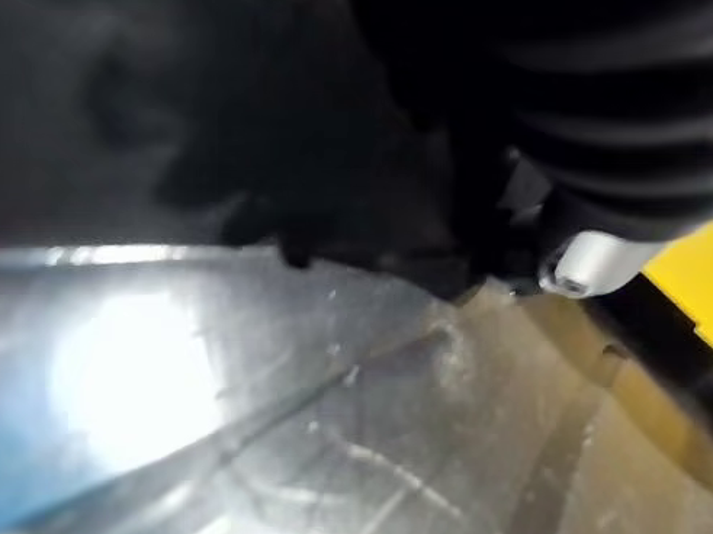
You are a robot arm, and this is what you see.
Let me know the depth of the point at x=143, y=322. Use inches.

I'd say 2.4in.

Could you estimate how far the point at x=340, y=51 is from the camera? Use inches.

It's 4.2in away.

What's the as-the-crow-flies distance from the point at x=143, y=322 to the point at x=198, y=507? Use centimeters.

That's roughly 3.5cm.

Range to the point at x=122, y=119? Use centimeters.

It's roughly 6.2cm from the lens.

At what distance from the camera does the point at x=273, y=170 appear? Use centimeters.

7.7cm.

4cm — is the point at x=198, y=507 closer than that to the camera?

No.

